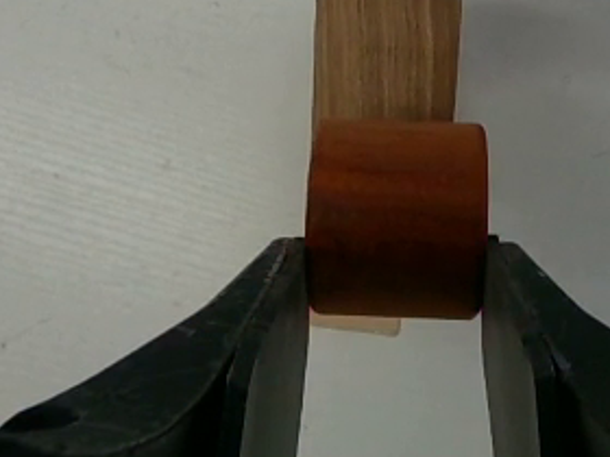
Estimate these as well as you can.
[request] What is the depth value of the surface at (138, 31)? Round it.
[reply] 28 cm.
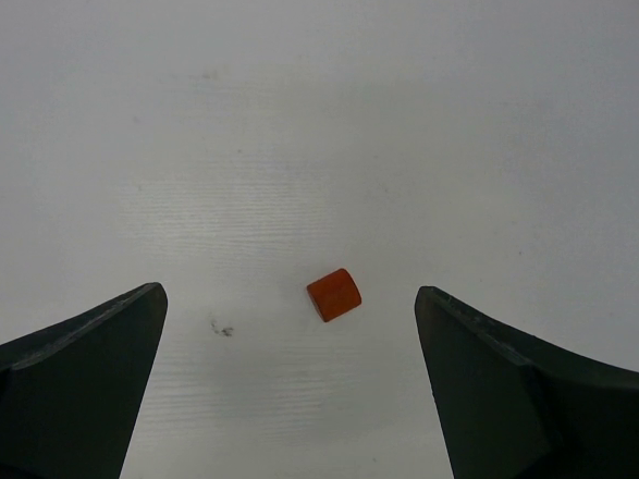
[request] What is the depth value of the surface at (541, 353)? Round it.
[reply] 9 cm.
